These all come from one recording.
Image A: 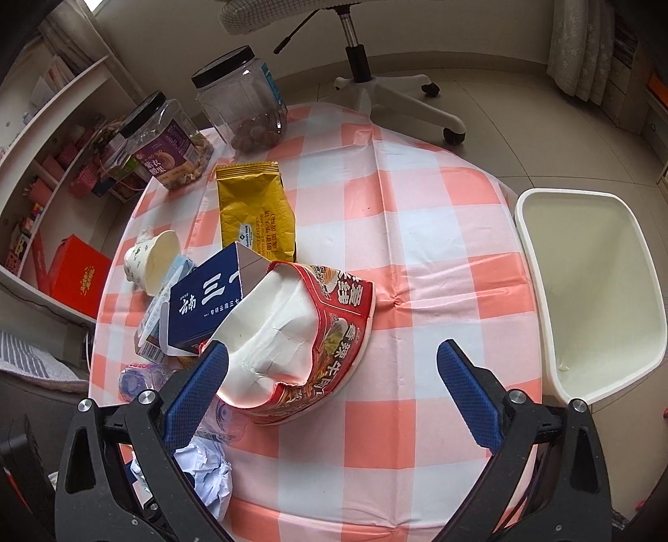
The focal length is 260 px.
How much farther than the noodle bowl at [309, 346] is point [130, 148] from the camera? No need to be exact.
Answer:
It's 15 cm deeper.
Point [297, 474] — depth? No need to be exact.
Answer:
About 16 cm from the camera.
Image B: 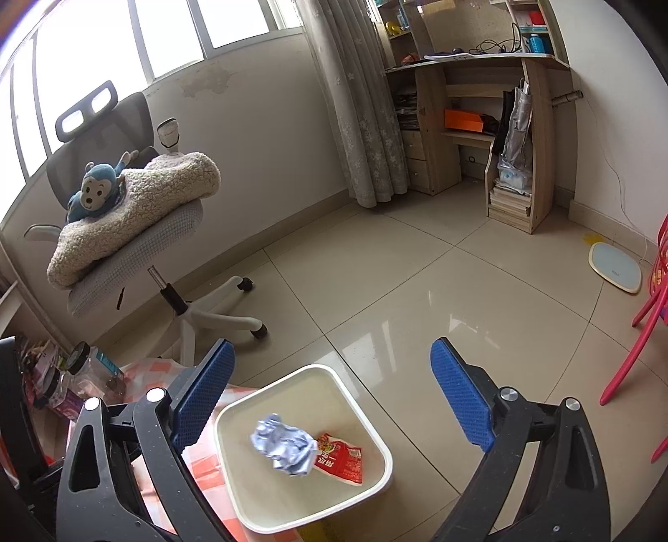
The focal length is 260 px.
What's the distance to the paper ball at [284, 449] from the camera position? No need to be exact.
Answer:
About 27 cm.
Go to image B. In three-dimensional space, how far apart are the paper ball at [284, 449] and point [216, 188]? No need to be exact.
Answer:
I'd say 58 cm.
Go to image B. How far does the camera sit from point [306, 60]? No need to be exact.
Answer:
101 cm.
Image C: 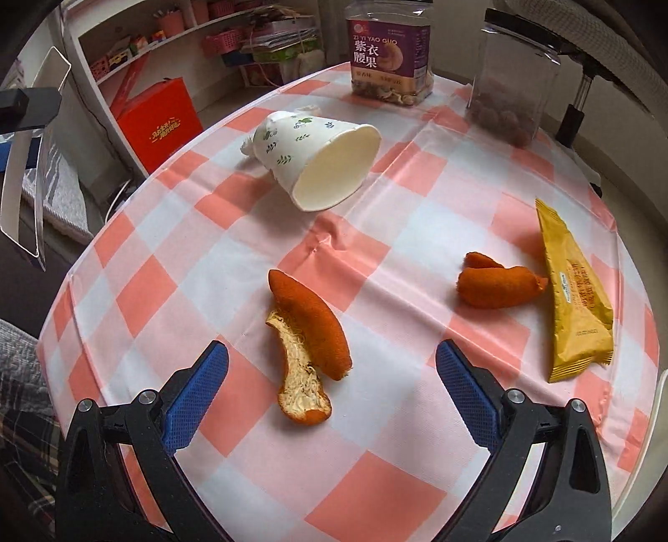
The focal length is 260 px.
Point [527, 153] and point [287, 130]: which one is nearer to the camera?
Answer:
Looks like point [287, 130].
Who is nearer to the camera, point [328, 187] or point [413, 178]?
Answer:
That's point [328, 187].
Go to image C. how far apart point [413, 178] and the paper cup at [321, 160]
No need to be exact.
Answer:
Roughly 9 cm in a straight line.
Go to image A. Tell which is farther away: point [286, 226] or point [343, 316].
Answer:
Point [286, 226].
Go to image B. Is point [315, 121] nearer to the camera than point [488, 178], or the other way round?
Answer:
Point [488, 178], I think.
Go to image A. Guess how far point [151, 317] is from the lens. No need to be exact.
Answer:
The camera is 21 cm from point [151, 317].
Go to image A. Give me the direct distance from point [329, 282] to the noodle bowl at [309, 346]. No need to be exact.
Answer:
Best guess: 5 cm.
